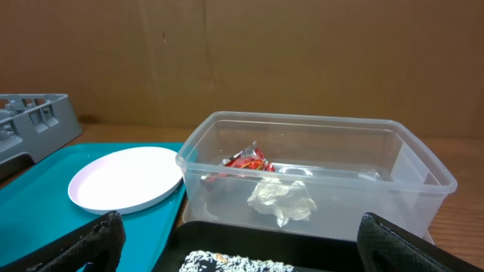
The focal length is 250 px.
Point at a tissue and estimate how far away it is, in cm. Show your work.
Position in the image: (280, 199)
Endpoints: (259, 182), (309, 217)
Apparent span = sqrt((309 - 259)**2 + (217 - 182)**2) = 61 px
Actual span ~ 7.6 cm
Distance from the camera = focal length * actual span / apparent span = 250 * 7.6 / 61 = 31.1 cm
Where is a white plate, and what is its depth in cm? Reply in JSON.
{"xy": [131, 177], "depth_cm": 43.3}
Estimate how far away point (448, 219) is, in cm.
32.9
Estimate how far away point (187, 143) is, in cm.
33.5
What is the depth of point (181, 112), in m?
0.65
